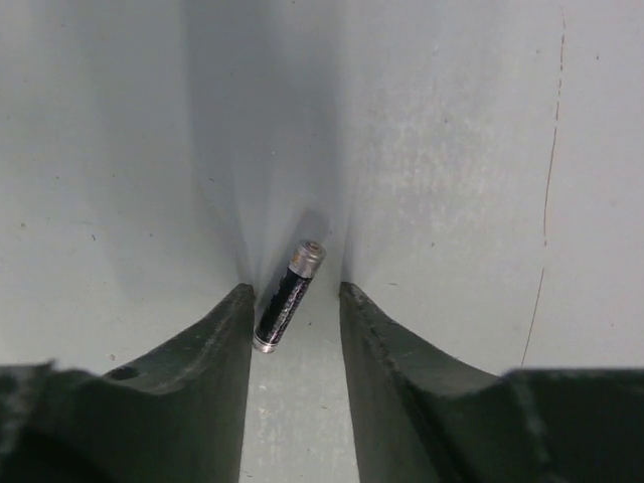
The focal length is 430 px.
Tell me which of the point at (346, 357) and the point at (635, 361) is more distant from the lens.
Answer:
The point at (635, 361)
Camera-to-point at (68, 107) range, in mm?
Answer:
123 millimetres
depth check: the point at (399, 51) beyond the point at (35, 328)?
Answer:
Nope
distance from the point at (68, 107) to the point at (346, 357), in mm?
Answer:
113 millimetres
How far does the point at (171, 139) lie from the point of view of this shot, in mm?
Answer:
128 millimetres
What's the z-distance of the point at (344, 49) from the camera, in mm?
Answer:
120 millimetres
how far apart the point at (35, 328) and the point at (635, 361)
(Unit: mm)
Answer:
225 millimetres
